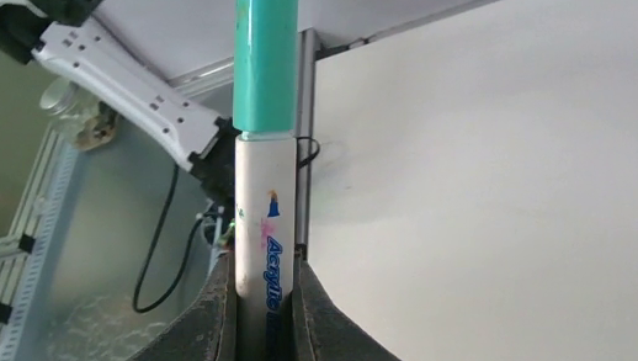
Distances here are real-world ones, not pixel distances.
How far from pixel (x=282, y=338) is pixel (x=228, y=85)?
~77.2 centimeters
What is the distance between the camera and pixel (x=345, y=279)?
~57.5 centimeters
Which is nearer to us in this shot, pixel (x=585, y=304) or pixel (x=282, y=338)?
pixel (x=282, y=338)
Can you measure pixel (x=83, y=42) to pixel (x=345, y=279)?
~36.4 centimeters
